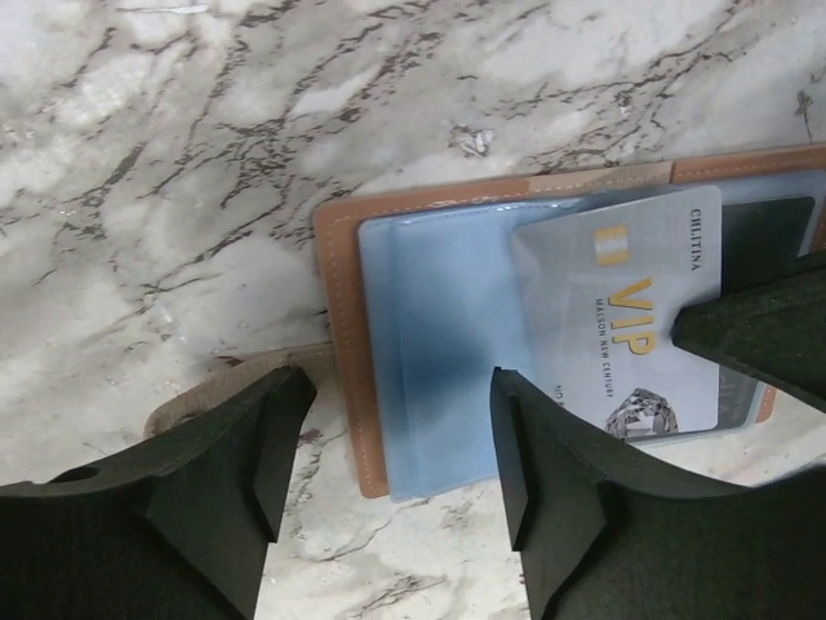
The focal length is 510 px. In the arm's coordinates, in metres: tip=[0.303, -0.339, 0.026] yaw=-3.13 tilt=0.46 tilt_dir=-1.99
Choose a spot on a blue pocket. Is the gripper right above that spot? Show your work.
Blue pocket: at (439, 350)
Where the gripper would land: (392, 372)
Gap right in the picture ≈ 0.014 m
Gap up in the picture ≈ 0.006 m
Picture right, in the arm's axes = (cos(yaw), sin(yaw)) = (cos(-3.13), sin(-3.13)) = (-1.000, -0.012)
Picture up, in the arm's axes = (-sin(yaw), cos(yaw)) = (0.012, -1.000)
Move = gap right × picture right + gap up × picture up = 0.014 × (-1.000, -0.012) + 0.006 × (0.012, -1.000) = (-0.014, -0.006) m
Target = tip + move = (0.303, -0.339) + (-0.014, -0.006) = (0.289, -0.345) m
Length of the move = √((-0.014)² + (-0.006)²) = 0.015 m
Lined up (within 0.02 m)? 0.015 < 0.02, so yes
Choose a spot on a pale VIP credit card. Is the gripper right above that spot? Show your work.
Pale VIP credit card: at (633, 324)
Where the gripper would land: (392, 372)
Gap right in the picture ≈ 0.070 m
Gap up in the picture ≈ 0.015 m
Picture right, in the arm's axes = (cos(yaw), sin(yaw)) = (cos(-3.13), sin(-3.13)) = (-1.000, -0.012)
Picture up, in the arm's axes = (-sin(yaw), cos(yaw)) = (0.012, -1.000)
Move = gap right × picture right + gap up × picture up = 0.070 × (-1.000, -0.012) + 0.015 × (0.012, -1.000) = (-0.070, -0.016) m
Target = tip + move = (0.303, -0.339) + (-0.070, -0.016) = (0.233, -0.355) m
Length of the move = √((-0.070)² + (-0.016)²) = 0.072 m
Lined up (within 0.02 m)? 0.072 ≥ 0.02, so no
